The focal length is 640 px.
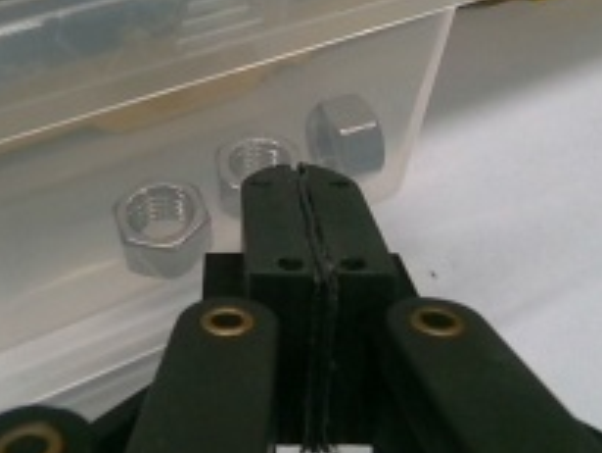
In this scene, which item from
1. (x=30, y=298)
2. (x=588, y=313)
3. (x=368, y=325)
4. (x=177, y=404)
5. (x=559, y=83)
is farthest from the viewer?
(x=559, y=83)

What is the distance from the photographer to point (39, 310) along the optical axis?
15.2cm

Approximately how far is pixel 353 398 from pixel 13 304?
0.308 ft

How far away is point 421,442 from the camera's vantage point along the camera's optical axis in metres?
0.066

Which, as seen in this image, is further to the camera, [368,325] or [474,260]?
[474,260]

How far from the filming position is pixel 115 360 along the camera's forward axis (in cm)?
16.1

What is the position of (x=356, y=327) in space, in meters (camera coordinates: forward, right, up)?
(0.081, 0.007, -0.012)

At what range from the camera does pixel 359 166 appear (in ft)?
0.552

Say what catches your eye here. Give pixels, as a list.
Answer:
- clear plastic drawer [107, 80]

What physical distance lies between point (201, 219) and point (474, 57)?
0.511 ft

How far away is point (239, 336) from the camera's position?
0.071 metres

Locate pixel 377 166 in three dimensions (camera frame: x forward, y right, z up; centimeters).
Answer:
(17.2, 2.0, 1.6)

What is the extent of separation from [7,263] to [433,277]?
0.368 ft

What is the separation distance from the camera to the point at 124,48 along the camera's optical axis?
0.289 feet

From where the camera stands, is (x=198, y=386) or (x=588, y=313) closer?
(x=198, y=386)

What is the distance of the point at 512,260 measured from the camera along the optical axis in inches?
7.45

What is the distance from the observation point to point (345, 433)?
0.086 meters
